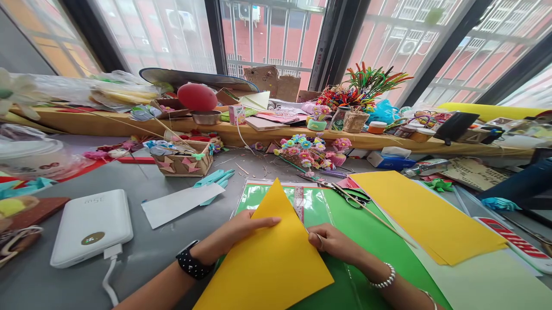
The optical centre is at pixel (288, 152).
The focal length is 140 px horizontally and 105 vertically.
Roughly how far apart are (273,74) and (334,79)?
417mm

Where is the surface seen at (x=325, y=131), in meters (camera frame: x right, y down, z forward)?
(0.149, -0.113, 0.543)

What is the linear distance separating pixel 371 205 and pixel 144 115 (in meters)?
0.645

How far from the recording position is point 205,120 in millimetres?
478

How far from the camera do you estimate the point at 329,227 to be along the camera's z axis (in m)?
0.232

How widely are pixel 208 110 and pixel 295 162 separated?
39.4cm

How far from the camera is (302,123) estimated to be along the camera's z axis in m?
0.627

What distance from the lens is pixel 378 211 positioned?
0.341 metres

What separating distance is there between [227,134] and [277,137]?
8.39 inches

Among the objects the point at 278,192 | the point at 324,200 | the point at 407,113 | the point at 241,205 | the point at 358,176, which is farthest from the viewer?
the point at 407,113

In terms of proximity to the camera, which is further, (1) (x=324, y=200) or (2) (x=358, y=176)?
(2) (x=358, y=176)

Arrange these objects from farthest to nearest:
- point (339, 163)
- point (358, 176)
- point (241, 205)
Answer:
point (339, 163)
point (358, 176)
point (241, 205)

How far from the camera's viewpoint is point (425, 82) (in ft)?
2.990

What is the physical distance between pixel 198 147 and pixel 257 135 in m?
0.206

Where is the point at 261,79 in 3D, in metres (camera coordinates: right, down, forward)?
(-0.179, -0.665, 0.933)

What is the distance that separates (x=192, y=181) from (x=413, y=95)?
1.458 meters

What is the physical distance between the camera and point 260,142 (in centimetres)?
58.6

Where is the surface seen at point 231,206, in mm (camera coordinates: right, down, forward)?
(-130, 163, 313)

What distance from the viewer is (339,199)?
365mm

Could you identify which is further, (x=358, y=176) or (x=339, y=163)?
(x=339, y=163)

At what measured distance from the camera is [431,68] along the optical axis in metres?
0.854

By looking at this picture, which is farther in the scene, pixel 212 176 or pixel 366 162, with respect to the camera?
pixel 366 162

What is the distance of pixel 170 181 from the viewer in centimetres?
36.2
